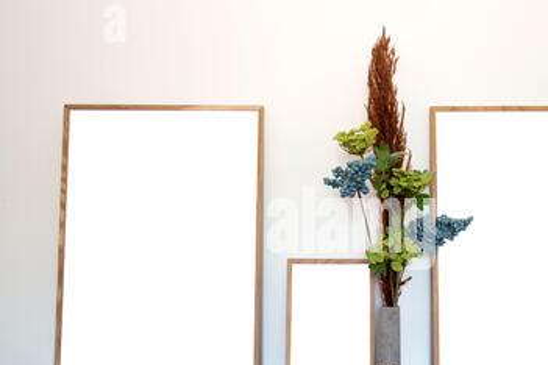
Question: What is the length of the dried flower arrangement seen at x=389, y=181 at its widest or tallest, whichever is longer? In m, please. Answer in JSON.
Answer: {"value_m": 0.665}

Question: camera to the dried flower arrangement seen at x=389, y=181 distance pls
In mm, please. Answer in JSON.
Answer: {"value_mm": 1341}

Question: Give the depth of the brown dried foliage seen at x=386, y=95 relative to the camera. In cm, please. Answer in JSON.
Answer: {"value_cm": 138.9}

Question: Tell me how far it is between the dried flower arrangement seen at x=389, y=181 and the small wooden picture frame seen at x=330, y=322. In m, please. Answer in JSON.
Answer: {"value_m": 0.381}

